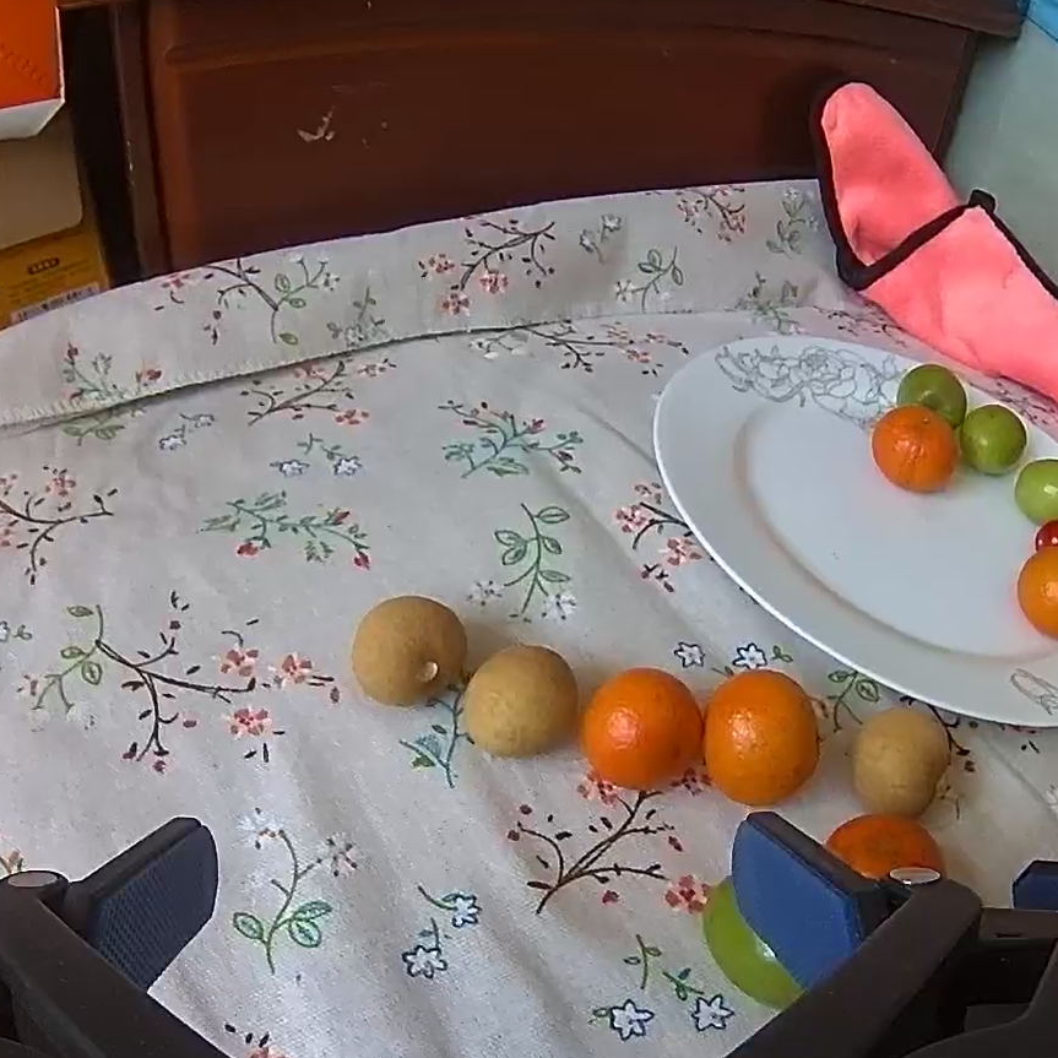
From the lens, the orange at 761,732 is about eight inches away.
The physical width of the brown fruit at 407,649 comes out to one inch.
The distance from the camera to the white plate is eleven inches.
